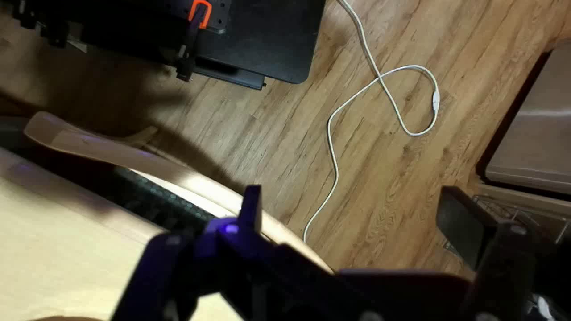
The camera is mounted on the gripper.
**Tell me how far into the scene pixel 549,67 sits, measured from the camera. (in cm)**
162.5 centimetres

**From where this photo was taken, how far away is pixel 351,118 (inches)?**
55.8 inches

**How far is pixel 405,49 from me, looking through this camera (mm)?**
1451 millimetres

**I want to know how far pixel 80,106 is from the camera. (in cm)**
114.8 centimetres

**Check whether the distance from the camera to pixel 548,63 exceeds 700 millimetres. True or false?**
True

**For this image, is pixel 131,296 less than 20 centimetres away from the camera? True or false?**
True

